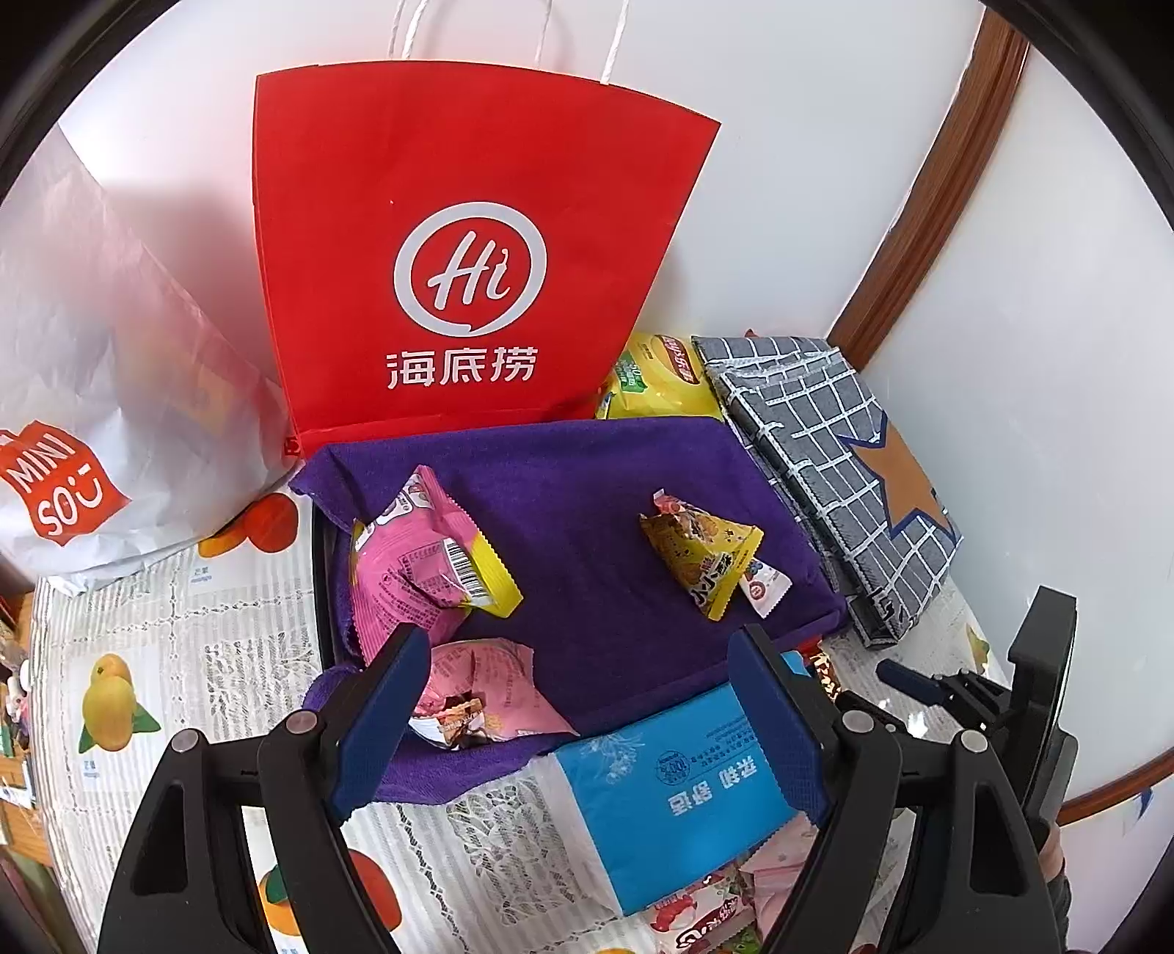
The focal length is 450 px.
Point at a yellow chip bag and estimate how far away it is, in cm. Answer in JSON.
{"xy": [706, 551], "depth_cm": 27.4}
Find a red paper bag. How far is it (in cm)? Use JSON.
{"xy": [467, 230], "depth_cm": 19.0}
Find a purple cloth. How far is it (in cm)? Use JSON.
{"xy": [621, 641], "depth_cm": 27.1}
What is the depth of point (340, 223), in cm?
15.8
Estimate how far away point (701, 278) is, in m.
0.415
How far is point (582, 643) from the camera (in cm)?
26.5
